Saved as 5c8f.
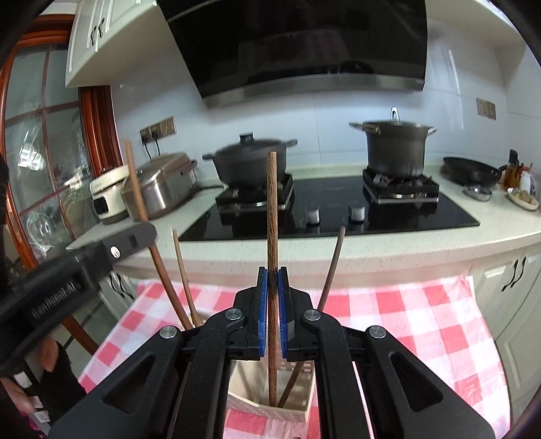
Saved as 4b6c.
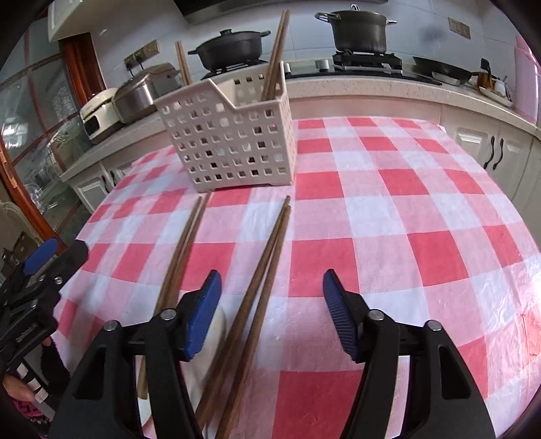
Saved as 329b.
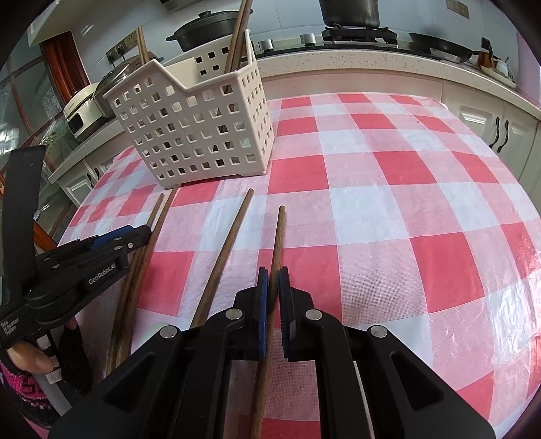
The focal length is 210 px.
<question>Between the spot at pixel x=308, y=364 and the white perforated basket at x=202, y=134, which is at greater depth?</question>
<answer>The white perforated basket at x=202, y=134</answer>
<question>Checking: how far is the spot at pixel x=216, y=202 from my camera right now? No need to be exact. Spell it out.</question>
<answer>Twenty centimetres</answer>
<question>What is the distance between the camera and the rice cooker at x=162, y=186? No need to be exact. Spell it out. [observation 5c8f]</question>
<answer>Sixty-eight centimetres</answer>
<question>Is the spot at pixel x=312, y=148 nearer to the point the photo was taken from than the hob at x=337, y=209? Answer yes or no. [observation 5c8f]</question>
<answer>No</answer>
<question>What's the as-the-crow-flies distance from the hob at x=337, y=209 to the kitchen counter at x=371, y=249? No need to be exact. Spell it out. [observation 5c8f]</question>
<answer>Nineteen centimetres</answer>
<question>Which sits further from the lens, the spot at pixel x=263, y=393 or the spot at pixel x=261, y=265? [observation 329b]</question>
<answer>The spot at pixel x=261, y=265</answer>
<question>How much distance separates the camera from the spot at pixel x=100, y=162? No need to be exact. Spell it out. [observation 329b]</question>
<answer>Fifty-three centimetres</answer>
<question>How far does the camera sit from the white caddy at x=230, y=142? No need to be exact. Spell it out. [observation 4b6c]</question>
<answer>Twenty-two centimetres</answer>
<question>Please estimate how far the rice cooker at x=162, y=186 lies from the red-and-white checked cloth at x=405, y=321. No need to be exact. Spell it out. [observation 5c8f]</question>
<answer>Eighty-one centimetres</answer>
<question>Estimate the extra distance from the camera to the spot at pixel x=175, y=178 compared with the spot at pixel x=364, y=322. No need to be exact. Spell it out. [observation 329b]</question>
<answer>Twelve centimetres</answer>
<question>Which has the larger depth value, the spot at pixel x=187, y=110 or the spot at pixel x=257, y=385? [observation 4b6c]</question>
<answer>The spot at pixel x=187, y=110</answer>
